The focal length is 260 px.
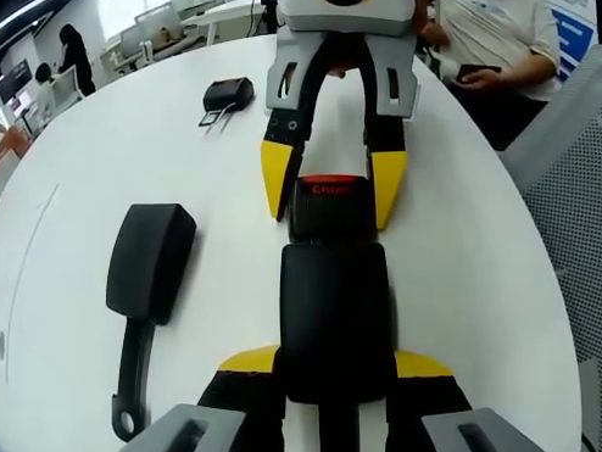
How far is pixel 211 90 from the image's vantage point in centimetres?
25.7

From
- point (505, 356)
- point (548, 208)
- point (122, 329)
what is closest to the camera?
point (505, 356)

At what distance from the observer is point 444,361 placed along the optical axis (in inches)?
4.29

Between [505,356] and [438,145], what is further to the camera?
[438,145]

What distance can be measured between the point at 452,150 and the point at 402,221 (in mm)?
108

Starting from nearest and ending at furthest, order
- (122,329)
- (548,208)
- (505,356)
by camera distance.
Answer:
(505,356) → (122,329) → (548,208)

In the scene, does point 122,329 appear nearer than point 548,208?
Yes

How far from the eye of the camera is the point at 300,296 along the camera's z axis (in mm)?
105

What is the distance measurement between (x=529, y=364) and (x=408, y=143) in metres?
0.205

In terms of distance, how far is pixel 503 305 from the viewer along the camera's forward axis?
12.0cm

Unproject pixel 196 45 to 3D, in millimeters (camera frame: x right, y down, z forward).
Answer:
(-843, -1370, 1513)

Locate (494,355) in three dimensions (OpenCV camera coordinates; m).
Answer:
(0.109, 0.075, 0.104)

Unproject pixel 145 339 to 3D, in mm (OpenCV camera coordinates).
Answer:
(-97, 68, 127)

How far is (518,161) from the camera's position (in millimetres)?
187

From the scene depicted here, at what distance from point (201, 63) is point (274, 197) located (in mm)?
413

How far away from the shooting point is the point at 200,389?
4.36 inches

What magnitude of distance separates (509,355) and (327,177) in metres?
0.158

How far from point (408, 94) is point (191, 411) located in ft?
0.618

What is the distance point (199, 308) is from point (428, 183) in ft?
0.602

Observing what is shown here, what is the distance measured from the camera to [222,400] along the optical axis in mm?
68

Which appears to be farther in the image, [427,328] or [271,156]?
[271,156]

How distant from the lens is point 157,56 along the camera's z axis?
4.752 feet

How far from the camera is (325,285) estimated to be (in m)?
0.106
